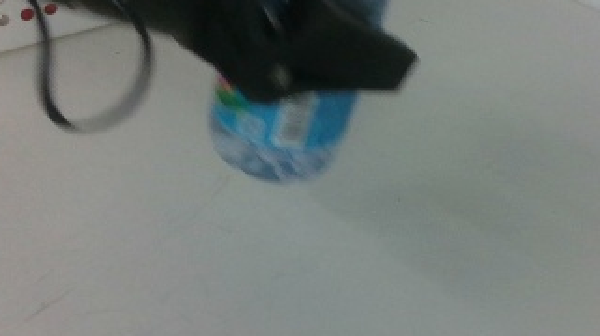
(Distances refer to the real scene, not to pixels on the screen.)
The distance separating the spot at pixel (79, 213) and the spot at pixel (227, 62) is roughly 7.4 inches.
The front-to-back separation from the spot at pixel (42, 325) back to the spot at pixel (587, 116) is 4.4 inches.
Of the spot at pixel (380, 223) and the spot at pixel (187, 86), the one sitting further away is the spot at pixel (187, 86).
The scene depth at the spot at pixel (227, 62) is 13.7 inches.
